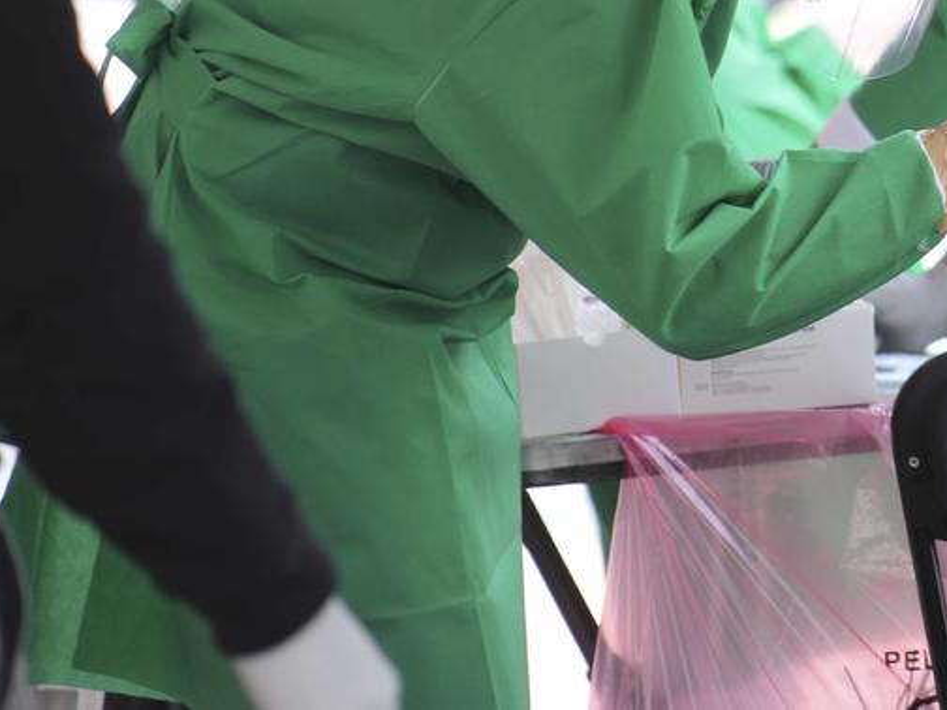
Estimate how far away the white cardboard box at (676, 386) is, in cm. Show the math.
Edge pixels: (520, 388), (874, 352)
Actual span ≈ 20.8 cm
Apparent span = √((874 - 520)² + (388 - 352)²) = 356 px
Focal length ≈ 8370 px
Depth = focal length × actual span / apparent span = 8370 × 20.8 / 356 = 489.0 cm
